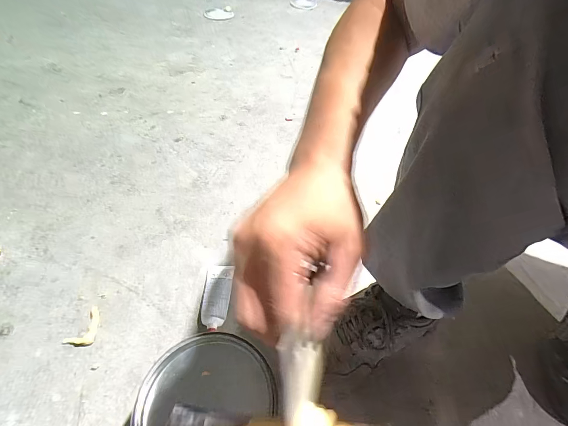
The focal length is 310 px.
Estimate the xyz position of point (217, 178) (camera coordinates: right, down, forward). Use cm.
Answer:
(-14.0, -7.3, 65.3)

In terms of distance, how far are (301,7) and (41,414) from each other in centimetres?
140.3

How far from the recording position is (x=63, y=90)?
0.78m

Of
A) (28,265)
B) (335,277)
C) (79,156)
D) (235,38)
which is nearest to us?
(335,277)

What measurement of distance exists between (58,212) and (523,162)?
681mm

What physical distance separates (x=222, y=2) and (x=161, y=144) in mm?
773

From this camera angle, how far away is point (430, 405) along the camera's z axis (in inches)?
16.97

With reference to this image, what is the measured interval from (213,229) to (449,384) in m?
0.45

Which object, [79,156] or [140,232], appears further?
[79,156]

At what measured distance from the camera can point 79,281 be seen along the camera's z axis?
503 mm

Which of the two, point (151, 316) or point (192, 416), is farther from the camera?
point (151, 316)

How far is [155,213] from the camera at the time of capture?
0.59 metres

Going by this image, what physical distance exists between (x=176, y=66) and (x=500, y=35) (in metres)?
0.91

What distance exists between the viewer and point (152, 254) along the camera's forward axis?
1.777ft

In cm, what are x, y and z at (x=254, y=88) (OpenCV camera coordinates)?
(-8.3, -34.9, 86.1)

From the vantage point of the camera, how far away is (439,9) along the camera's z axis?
0.23 m

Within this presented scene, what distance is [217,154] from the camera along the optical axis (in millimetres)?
695

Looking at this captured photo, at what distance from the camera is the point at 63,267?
1.688 ft

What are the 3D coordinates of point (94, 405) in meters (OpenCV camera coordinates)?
(-0.247, 0.250, 0.414)

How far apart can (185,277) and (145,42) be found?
0.81 metres

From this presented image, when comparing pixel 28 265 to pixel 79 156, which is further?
pixel 79 156

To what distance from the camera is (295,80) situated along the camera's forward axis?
0.94 metres

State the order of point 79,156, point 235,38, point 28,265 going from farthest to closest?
point 235,38
point 79,156
point 28,265
